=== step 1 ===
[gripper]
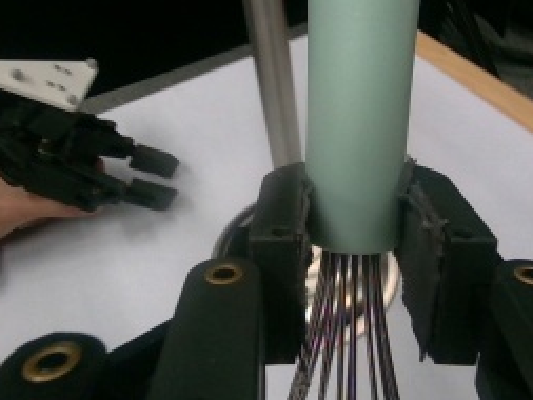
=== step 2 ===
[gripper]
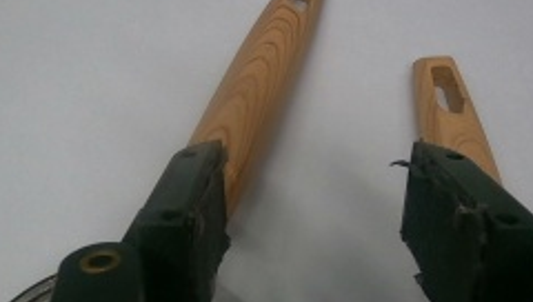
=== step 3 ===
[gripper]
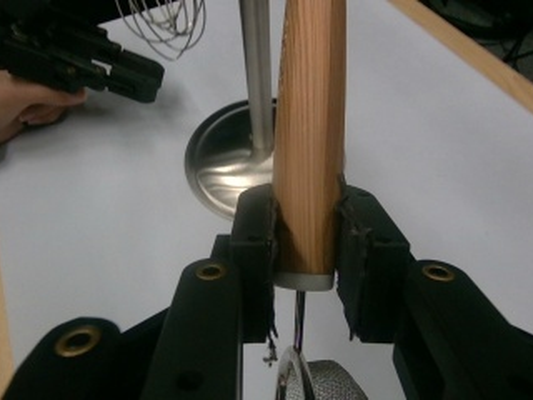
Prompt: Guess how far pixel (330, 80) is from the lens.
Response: Around 3.7 inches.

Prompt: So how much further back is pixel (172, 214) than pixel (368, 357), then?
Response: Estimated 2.5 inches.

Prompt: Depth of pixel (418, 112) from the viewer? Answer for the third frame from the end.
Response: About 17.9 inches from the camera.

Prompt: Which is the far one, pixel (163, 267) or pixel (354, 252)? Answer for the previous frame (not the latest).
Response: I think pixel (354, 252).

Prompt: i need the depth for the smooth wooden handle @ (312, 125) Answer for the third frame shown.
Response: 3.7 inches.

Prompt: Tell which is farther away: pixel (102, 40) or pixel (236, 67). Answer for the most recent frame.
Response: The farther one is pixel (236, 67).

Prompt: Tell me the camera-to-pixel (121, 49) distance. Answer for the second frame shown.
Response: Its depth is about 7.8 inches.

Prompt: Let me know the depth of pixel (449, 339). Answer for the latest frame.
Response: Estimated at 2.2 inches.

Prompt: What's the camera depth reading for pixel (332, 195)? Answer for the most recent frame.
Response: Pixel (332, 195) sits about 3.8 inches away.

